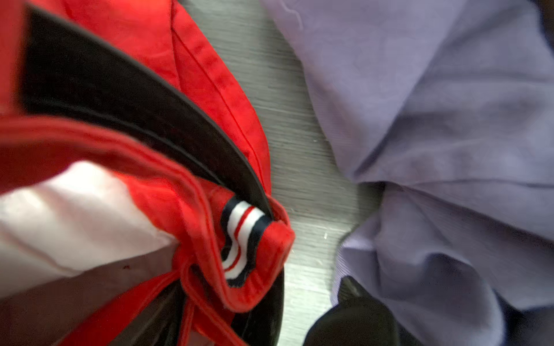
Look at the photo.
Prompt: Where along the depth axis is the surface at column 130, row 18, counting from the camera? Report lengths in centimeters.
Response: 10.8 cm

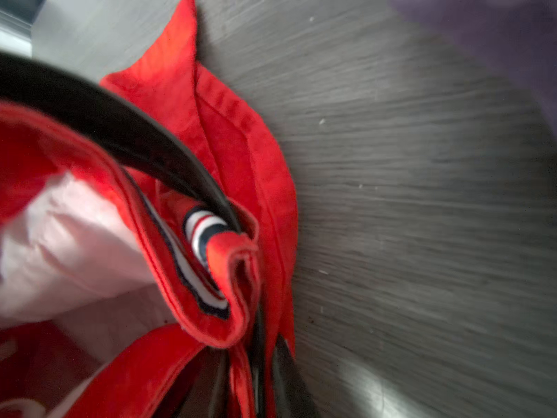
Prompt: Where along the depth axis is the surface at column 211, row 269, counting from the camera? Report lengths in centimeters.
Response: 8.0 cm

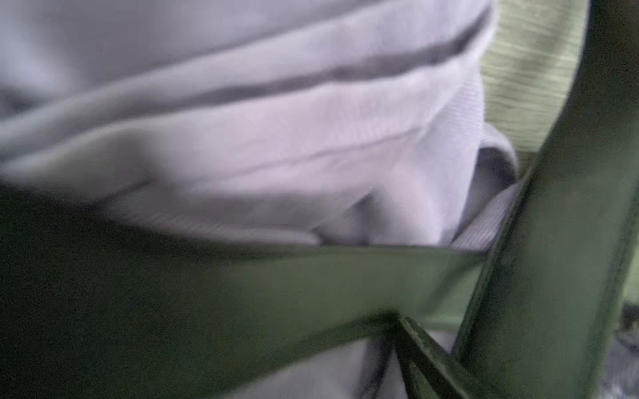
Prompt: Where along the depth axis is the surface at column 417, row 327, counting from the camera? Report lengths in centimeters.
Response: 8.6 cm

